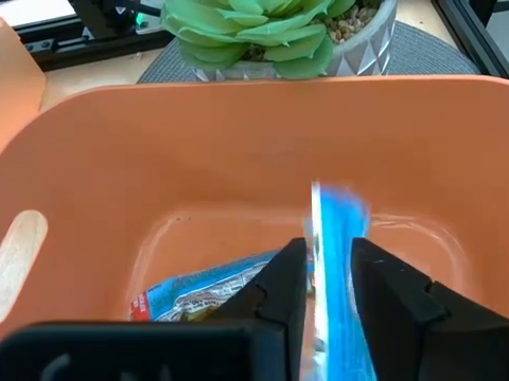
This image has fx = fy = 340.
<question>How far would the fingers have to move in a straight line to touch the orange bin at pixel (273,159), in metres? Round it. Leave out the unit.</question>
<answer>0.11</answer>
